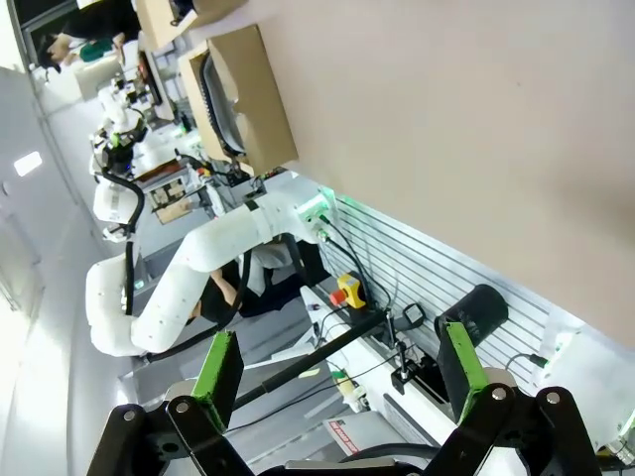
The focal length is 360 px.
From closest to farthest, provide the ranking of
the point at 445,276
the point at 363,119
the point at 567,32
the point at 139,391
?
the point at 567,32, the point at 363,119, the point at 445,276, the point at 139,391

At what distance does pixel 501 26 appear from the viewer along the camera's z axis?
0.618ft

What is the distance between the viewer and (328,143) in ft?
1.609

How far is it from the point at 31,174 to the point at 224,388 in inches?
182.54

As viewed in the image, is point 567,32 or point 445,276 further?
point 445,276

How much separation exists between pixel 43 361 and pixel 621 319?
316.7 cm

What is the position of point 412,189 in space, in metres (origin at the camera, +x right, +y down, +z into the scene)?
(0.102, -0.060, 0.377)

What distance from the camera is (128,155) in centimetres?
90.3

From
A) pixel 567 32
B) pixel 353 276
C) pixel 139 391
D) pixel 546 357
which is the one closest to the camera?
pixel 567 32

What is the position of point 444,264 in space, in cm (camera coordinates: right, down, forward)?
(23.4, 3.5, 63.4)

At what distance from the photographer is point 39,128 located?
383.7cm

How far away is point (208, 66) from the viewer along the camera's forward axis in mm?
567

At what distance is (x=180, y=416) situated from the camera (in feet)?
0.284

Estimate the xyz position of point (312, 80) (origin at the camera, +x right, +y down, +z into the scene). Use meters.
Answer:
(-0.008, -0.218, 0.445)

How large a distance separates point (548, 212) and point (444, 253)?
0.393 m

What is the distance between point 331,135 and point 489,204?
254mm

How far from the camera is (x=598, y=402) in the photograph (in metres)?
0.276

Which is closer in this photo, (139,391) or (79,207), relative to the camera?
(139,391)

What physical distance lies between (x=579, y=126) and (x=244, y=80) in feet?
1.545

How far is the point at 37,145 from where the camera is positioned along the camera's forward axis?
142.16 inches

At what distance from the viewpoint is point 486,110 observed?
0.241m

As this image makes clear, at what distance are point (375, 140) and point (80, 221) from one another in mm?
5462

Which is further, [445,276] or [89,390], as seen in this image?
[89,390]
